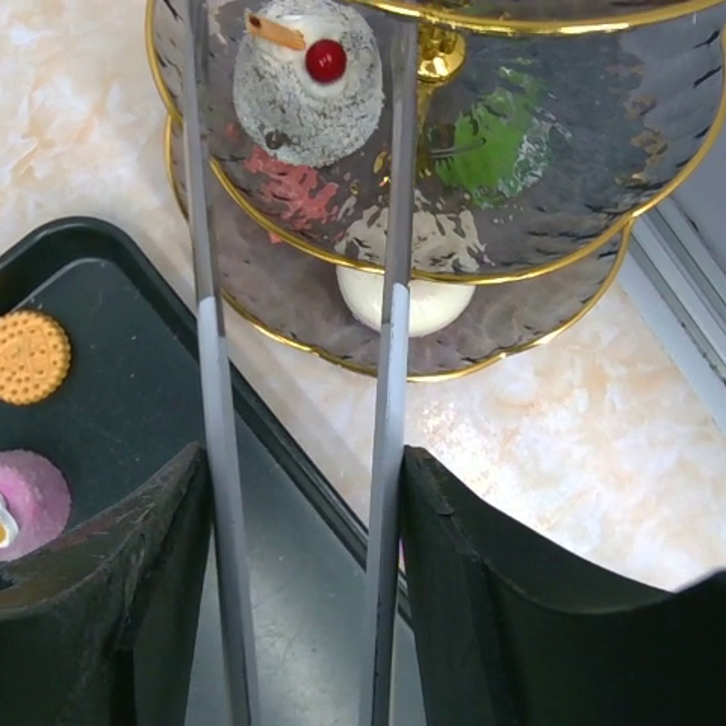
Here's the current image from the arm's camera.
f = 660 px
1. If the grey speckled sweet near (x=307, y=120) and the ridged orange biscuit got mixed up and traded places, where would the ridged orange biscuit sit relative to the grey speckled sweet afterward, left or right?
right
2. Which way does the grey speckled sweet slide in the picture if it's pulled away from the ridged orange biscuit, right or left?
right
